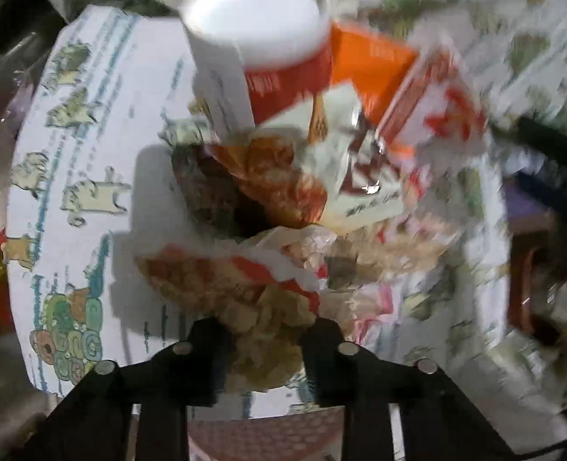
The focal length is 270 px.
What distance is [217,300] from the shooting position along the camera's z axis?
9.4cm

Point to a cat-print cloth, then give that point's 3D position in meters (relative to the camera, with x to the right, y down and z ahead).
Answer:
(93, 120), at (-0.140, -0.082, 0.148)

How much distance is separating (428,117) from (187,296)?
0.224 meters

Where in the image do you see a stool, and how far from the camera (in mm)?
(266, 440), 322 mm

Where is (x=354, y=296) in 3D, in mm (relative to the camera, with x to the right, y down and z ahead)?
(38, 35, 134)

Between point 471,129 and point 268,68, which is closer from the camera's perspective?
point 268,68

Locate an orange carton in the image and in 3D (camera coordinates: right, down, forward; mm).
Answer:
(369, 64), at (64, -118, 156)

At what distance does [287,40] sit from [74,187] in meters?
0.163

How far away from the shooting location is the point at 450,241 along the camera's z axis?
0.147 metres

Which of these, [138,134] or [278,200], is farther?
[138,134]

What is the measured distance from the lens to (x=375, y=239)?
14.2 centimetres

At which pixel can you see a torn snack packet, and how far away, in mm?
(356, 172), 114 mm

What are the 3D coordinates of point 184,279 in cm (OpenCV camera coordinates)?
(-3.7, 1.8, 9.4)

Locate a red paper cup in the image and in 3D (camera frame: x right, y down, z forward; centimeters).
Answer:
[266, 39], at (-0.5, -7.1, 7.9)

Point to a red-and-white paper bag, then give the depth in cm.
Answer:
[438,108], 17.8 cm

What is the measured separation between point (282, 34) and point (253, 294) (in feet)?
0.326

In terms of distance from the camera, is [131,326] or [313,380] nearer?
[313,380]

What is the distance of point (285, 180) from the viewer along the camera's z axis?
11.1cm

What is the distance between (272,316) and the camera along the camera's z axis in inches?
3.79

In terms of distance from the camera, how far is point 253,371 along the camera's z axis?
0.100 metres

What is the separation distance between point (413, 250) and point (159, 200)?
16.3 centimetres

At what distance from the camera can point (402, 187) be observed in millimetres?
124

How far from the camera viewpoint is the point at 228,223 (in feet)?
0.545
